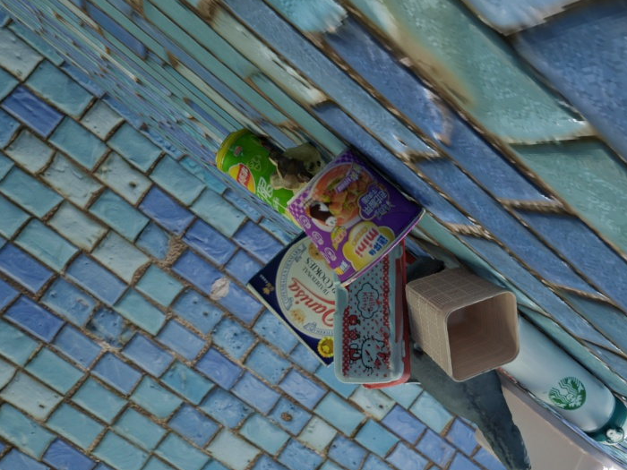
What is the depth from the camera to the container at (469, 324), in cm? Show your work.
Edge pixels: (409, 322), (517, 322)
Actual span across the view: about 12.3 cm
Span in the image = 517 - 409 = 108 px
Focal length: about 820 px
Depth = focal length * actual span / span in the image = 820 * 12.3 / 108 = 93.4 cm
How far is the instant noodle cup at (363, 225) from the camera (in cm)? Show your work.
Edge pixels: (338, 279), (421, 206)
Actual span across the view: about 10.8 cm
Span in the image = sqrt((421 - 338)^2 + (279 - 206)^2) = 111 px
Depth = focal length * actual span / span in the image = 820 * 10.8 / 111 = 79.8 cm
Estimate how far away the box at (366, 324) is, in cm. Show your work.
Edge pixels: (399, 243), (403, 383)
Actual span across the view: about 16.6 cm
Span in the image = sqrt((403 - 399)^2 + (383 - 243)^2) = 140 px
Depth = focal length * actual span / span in the image = 820 * 16.6 / 140 = 97.2 cm
